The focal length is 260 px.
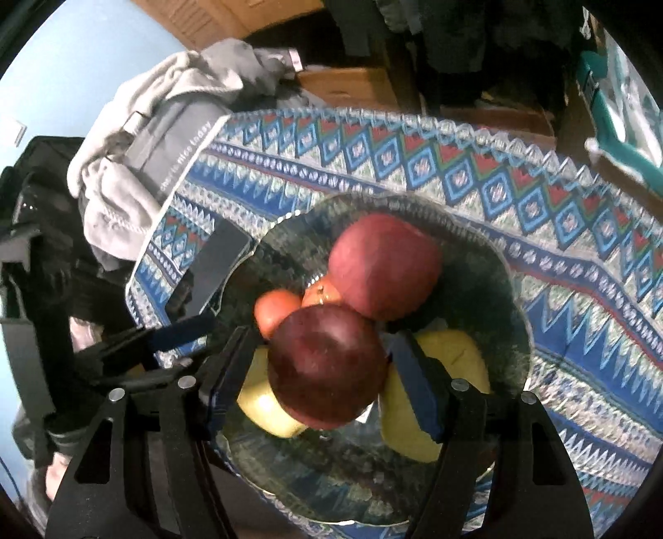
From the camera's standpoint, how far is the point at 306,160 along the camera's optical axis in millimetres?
279

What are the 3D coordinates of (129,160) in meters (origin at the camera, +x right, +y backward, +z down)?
(-0.346, -0.337, -0.195)

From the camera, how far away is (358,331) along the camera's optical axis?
0.14 meters

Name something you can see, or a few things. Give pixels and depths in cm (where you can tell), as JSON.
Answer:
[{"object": "dark patterned plate", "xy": [489, 299]}, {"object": "black phone", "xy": [216, 265], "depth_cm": 29.8}, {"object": "dark red apple", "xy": [327, 369], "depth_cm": 12.3}]

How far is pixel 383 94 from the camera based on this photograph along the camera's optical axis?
562 mm

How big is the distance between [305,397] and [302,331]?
0.04 m

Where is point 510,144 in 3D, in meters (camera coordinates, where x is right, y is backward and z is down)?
(0.169, -0.161, -0.110)

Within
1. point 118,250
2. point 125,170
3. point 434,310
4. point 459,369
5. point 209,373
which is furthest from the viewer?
point 118,250

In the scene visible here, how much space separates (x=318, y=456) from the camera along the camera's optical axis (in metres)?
0.17

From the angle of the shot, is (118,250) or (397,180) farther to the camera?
(118,250)

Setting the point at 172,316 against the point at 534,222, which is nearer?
the point at 534,222

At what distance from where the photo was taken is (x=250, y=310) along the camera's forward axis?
242 millimetres

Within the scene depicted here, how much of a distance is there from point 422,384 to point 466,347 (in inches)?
2.41

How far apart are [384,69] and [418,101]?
18.2 cm

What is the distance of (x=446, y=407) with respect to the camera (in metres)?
0.06

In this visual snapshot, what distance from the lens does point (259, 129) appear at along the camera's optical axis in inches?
12.71

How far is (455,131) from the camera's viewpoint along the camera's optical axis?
0.19 m

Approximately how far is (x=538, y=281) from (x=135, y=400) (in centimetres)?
23.8
